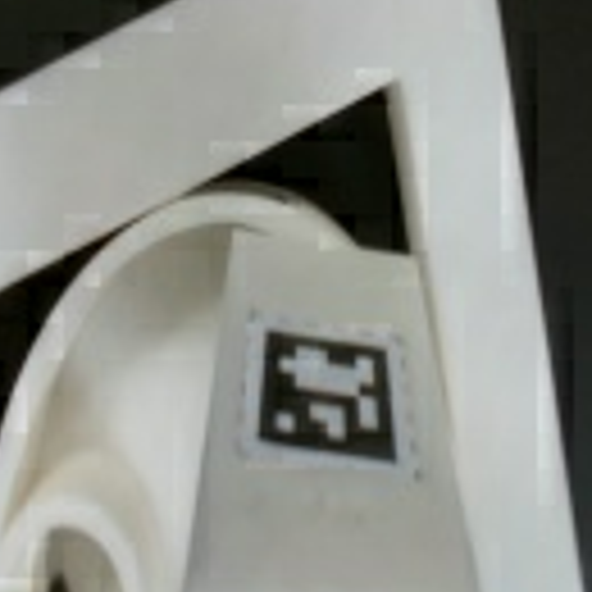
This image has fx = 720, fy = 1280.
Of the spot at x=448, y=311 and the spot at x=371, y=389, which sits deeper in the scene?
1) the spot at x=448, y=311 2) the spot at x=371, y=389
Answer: 1)
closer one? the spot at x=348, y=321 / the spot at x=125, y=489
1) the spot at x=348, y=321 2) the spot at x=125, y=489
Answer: 1)
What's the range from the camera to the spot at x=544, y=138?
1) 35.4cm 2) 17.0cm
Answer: 2)
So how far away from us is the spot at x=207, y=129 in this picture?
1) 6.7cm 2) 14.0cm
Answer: 2)
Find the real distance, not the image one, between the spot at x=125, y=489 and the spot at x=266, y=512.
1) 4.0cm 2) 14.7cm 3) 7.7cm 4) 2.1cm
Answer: 3)
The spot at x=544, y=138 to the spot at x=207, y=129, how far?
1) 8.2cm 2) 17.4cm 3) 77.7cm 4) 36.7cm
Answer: 1)
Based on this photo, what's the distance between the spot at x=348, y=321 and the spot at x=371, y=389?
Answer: 1.3cm.
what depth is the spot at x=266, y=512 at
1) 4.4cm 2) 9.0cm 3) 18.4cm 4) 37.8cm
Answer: 2)
